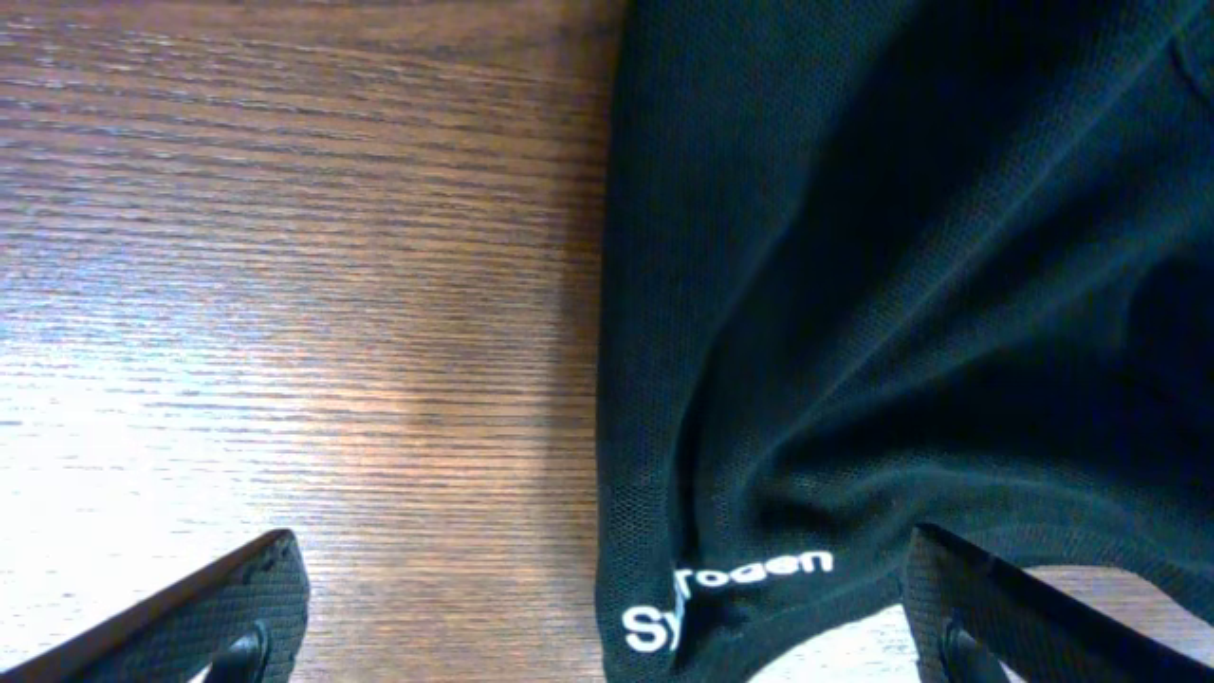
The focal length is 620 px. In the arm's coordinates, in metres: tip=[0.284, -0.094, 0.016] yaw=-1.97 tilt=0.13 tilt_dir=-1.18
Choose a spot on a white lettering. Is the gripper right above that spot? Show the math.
White lettering: pixel (735, 575)
Going straight down, the gripper lands at: (595, 502)
Error right in the image: about 0.027 m
Error up in the image: about -0.020 m
Image right, in the arm's axes = (cos(yaw), sin(yaw)) = (cos(-1.97), sin(-1.97)) = (-0.389, -0.921)
Image up, in the arm's axes = (-sin(yaw), cos(yaw)) = (0.921, -0.389)
Move = error right * image right + error up * image up = 0.027 * (-0.389, -0.921) + (-0.020) * (0.921, -0.389) = (-0.029, -0.017) m
Goal = tip + move = (0.284, -0.094) + (-0.029, -0.017) = (0.255, -0.111) m
Length of the move = sqrt((-0.029)^2 + (-0.017)^2) = 0.034 m
Lined up (within 0.02 m)? 0.034 >= 0.02, so no
